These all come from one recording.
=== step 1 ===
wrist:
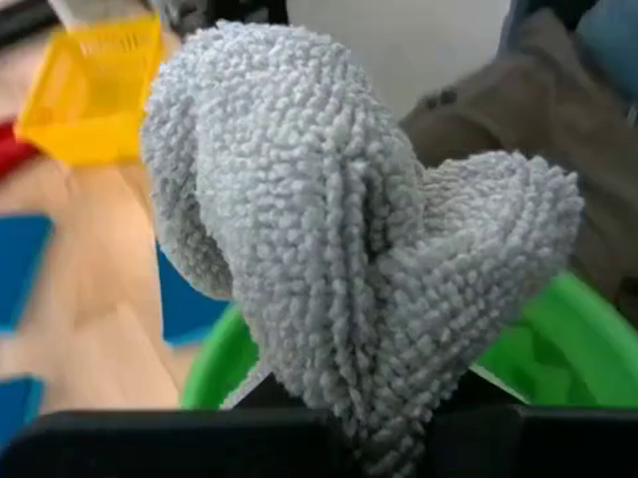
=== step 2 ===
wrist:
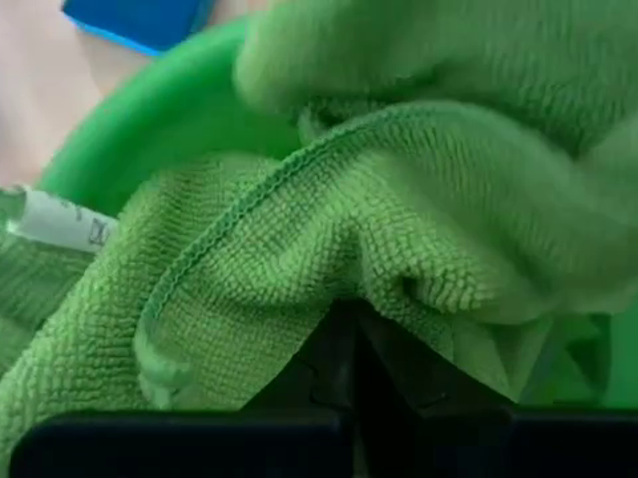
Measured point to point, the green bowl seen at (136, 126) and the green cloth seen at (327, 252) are 0.054m apart.
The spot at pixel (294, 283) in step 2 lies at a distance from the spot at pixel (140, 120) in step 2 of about 0.052m.
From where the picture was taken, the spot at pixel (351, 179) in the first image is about 0.063m away.
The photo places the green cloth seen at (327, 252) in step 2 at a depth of 0.090m.
